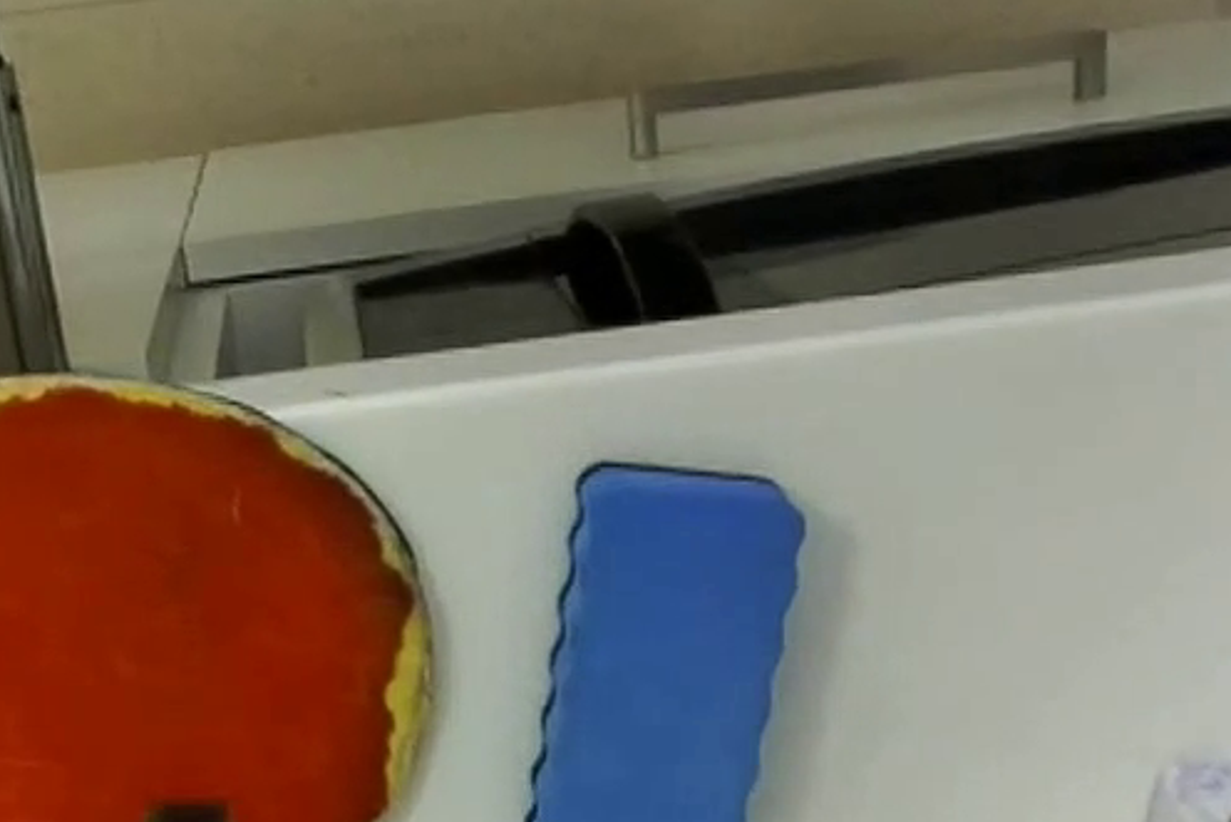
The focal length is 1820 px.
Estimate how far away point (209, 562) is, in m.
0.43
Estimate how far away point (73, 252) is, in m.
0.83
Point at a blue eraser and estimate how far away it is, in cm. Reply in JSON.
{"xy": [688, 537], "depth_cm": 43.3}
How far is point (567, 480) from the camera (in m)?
0.44
